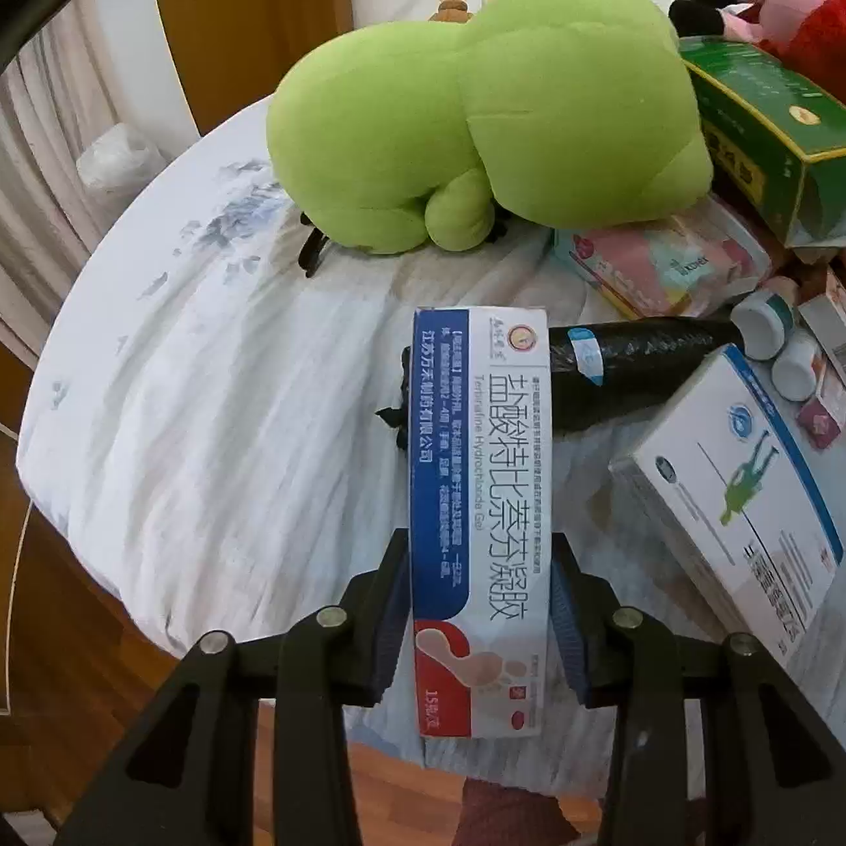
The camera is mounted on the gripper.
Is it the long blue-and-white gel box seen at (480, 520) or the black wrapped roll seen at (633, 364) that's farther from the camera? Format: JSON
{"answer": "black wrapped roll"}

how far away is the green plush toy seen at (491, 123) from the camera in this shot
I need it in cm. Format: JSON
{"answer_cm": 11.9}

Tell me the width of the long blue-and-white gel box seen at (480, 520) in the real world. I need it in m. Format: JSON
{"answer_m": 0.037}

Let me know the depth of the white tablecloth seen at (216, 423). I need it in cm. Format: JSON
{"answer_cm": 17.1}

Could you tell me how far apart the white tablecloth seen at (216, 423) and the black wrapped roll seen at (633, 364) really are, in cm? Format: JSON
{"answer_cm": 19.7}

